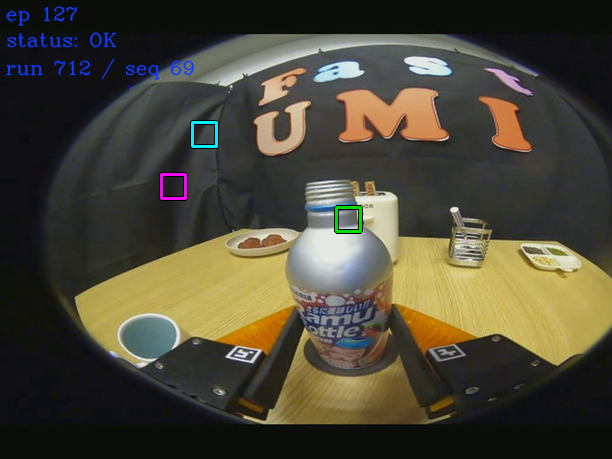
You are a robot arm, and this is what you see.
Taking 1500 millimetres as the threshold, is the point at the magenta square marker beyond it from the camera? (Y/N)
N

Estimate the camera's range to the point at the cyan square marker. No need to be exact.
About 828 millimetres

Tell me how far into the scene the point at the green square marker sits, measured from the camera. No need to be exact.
About 111 millimetres

